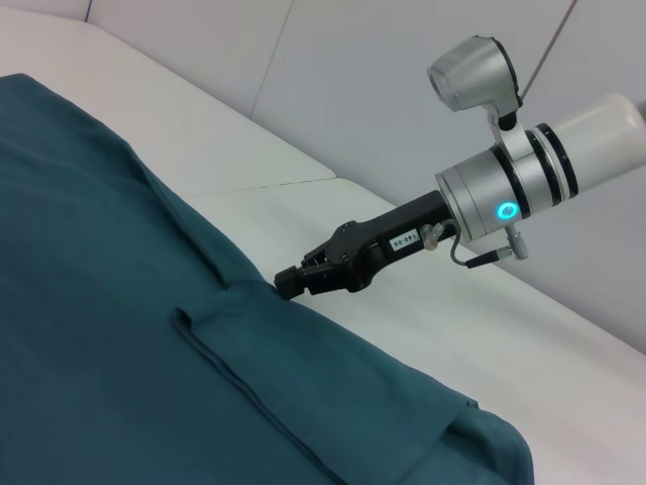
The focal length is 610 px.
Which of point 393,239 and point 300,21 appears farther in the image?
point 300,21

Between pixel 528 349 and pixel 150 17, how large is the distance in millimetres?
867

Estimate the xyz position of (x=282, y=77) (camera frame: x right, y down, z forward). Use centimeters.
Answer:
(-5.6, -27.5, 100.3)

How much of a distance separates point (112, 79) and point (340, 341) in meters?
0.62

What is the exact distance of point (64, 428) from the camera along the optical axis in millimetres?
316

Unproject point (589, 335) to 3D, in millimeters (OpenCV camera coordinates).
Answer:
(341, 112, 773)

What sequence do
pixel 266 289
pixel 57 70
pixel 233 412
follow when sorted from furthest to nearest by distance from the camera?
pixel 57 70, pixel 266 289, pixel 233 412

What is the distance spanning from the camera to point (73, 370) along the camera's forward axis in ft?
1.16

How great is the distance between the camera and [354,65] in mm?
935

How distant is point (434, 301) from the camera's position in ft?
2.20

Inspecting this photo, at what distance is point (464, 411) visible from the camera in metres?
0.46

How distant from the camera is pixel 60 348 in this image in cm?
36.7

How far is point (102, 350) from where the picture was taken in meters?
0.38

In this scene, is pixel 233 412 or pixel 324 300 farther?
pixel 324 300

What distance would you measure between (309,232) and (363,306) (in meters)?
0.14

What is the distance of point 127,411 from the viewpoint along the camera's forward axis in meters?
0.34

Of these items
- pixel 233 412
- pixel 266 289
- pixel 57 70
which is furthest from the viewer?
pixel 57 70

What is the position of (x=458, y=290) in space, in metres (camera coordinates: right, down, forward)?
(0.168, 0.053, 0.727)

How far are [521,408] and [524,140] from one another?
238 mm

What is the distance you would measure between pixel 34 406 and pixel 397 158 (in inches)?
27.54

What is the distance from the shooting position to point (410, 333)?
57.6 cm

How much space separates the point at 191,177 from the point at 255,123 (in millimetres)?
371

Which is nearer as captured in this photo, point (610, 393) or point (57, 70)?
point (610, 393)
